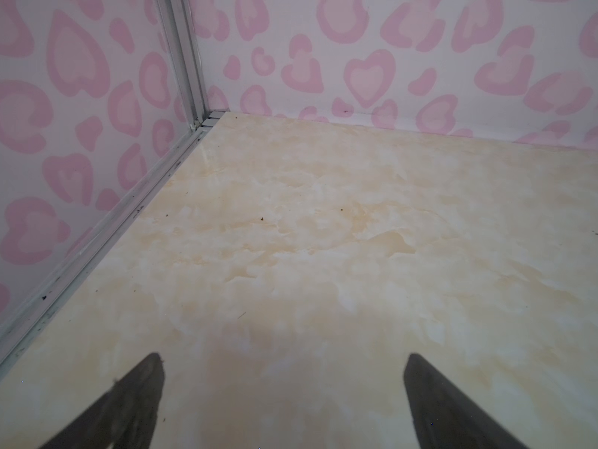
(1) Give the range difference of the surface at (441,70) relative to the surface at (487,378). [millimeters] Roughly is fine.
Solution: 195 millimeters.
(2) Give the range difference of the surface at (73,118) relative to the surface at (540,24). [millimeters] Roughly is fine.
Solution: -63 millimeters.
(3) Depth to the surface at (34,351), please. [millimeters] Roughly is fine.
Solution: 171 millimeters.
